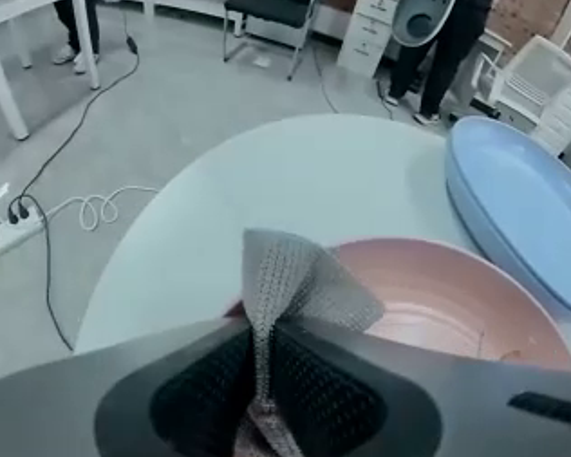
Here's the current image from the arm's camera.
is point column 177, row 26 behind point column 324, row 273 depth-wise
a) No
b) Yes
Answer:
b
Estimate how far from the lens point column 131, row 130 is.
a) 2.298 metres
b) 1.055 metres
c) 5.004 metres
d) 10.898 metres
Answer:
b
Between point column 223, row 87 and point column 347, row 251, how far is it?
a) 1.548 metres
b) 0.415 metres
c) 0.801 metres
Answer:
a
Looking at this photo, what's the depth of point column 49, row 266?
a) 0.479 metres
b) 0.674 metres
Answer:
b
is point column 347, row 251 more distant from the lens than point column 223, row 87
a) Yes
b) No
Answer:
b
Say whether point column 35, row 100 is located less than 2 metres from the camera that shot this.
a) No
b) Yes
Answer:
b
